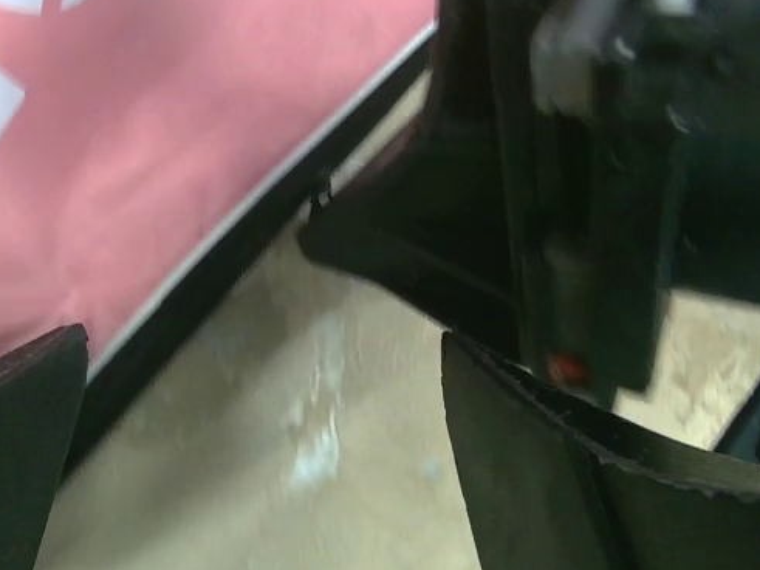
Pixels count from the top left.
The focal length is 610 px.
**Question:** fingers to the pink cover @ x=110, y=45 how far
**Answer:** 90 millimetres

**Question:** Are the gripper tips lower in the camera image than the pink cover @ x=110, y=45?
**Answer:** yes

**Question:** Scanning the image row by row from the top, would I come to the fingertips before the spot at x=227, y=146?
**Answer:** no

